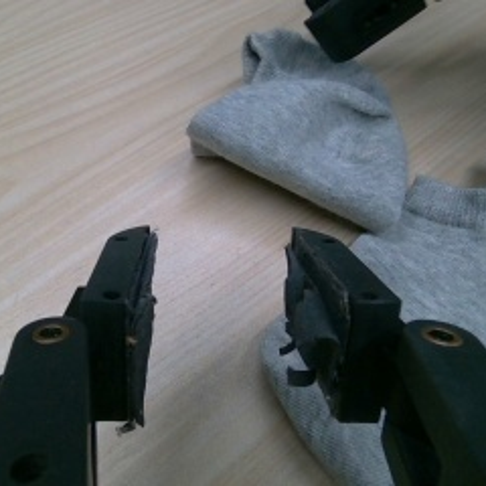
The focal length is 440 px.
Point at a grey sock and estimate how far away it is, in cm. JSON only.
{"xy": [304, 126], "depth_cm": 16.5}
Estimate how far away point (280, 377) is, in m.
0.125
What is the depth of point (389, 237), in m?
0.155
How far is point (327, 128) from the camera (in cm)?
17.0
